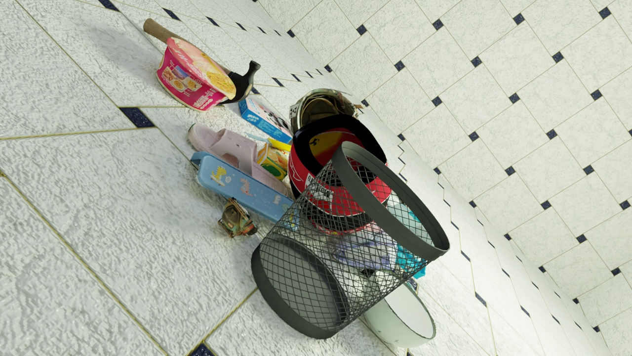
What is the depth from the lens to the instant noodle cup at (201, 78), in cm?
99.7
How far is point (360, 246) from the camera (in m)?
0.928
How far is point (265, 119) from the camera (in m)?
1.200
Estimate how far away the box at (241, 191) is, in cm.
80.0
